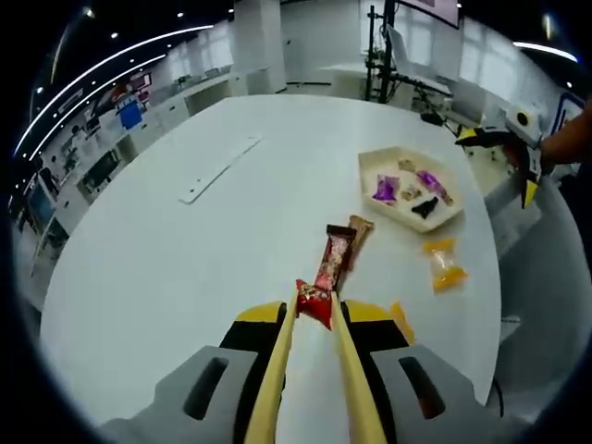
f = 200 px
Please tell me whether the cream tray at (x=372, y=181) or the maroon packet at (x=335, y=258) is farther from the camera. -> The cream tray.
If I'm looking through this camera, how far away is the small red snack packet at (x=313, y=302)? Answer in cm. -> 13 centimeters.
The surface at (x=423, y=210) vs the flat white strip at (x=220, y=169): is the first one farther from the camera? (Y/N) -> N.
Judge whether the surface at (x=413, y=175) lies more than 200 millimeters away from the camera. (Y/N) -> Y.
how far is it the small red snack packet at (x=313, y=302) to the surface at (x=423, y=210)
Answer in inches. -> 10 inches.
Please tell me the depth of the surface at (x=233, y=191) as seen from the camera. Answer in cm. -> 35 centimeters.
